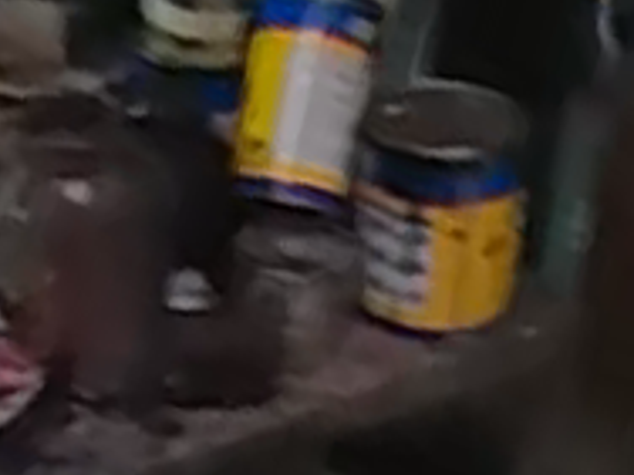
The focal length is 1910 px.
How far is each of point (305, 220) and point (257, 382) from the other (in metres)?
0.104

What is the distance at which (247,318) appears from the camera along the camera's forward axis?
116.9cm

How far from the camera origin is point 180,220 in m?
1.171

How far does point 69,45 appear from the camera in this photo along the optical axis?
127.4 centimetres

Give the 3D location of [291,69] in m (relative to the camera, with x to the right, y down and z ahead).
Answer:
(-0.015, -0.101, 1.148)

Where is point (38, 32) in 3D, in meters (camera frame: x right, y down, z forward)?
(-0.187, -0.138, 1.285)

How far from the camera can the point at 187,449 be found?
112.2 centimetres

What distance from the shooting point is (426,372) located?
3.921ft

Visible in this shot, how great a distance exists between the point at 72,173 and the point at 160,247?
12.4cm

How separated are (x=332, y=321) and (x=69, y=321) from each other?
0.611 ft

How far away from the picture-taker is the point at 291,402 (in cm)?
114.0

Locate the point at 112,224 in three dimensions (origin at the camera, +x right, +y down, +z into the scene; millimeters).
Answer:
(-119, -8, 1113)

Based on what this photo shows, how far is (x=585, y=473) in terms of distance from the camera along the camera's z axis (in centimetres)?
129.8

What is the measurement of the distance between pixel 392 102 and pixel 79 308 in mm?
230

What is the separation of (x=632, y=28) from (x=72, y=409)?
912 millimetres

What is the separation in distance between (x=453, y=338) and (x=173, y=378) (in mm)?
189

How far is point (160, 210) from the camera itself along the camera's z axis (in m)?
1.152

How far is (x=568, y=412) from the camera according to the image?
4.254ft
